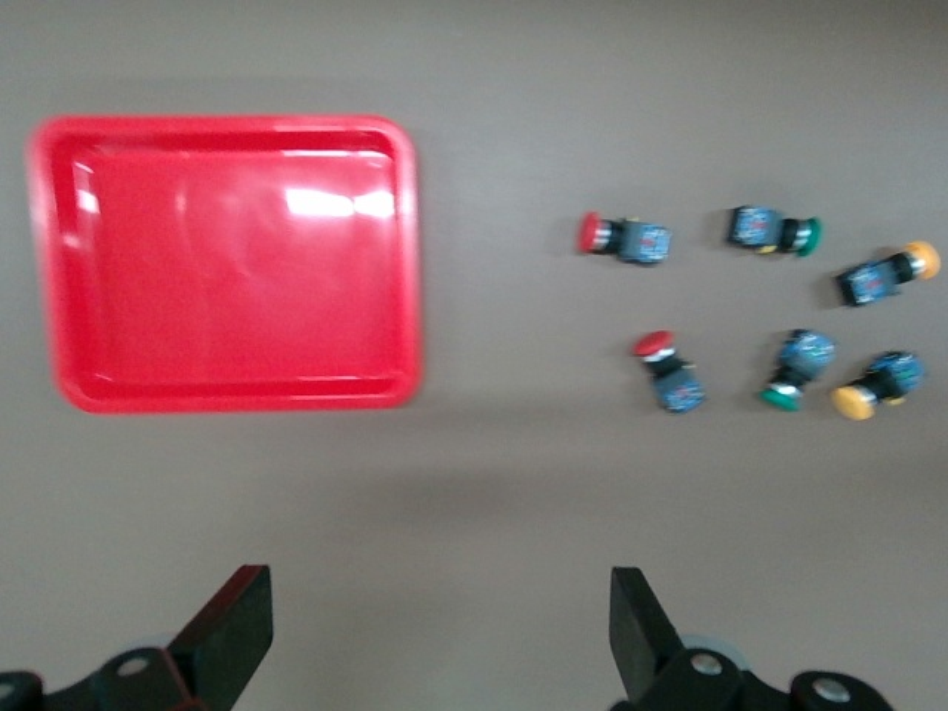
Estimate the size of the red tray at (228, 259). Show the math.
Actual size ≈ 33.3 cm
Edges: (42, 266), (417, 259)
Apparent size = √((417 - 42)² + (266 - 259)²) = 375 px
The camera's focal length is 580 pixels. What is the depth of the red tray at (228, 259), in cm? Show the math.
Distance = focal length · actual size / apparent size = 580 · 33.3 / 375 = 51.5 cm
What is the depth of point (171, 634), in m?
0.59
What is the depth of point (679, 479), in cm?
59.2
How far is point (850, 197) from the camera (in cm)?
55.9
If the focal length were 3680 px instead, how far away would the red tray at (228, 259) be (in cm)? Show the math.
Distance = focal length · actual size / apparent size = 3680 · 33.3 / 375 = 326.8 cm
